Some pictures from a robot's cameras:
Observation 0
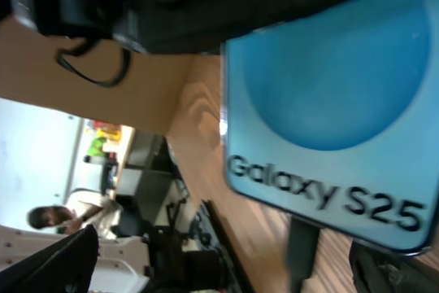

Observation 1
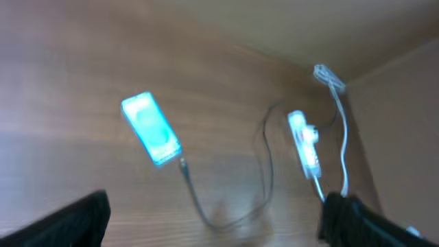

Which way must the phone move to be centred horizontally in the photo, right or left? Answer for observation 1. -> Right.
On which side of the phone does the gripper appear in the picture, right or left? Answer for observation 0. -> Left.
